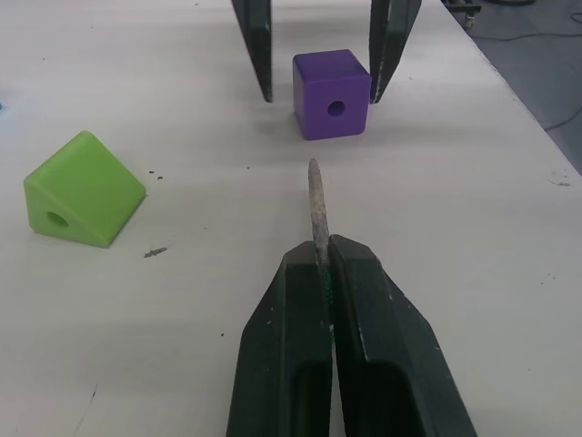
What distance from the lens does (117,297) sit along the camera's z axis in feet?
0.365

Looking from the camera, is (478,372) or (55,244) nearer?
(478,372)

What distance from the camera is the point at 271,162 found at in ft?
0.501

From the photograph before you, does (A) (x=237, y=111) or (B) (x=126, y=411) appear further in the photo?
(A) (x=237, y=111)

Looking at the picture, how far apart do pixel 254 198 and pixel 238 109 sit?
2.60 inches

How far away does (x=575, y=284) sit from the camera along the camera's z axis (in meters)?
0.108

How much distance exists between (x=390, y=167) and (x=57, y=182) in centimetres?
12.1

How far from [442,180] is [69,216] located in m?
0.136

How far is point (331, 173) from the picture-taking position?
0.482ft

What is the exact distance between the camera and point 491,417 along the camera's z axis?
3.33 inches

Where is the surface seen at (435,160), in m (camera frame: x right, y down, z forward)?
(0.061, -0.024, 0.151)

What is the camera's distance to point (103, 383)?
9.4cm

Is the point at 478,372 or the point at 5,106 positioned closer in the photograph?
the point at 478,372

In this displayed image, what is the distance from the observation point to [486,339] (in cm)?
9.8

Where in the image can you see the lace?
[316,205]

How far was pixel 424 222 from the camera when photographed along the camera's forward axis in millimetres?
127

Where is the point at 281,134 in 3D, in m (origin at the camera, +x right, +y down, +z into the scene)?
(-0.004, -0.039, 0.167)

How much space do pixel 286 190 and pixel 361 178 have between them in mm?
31
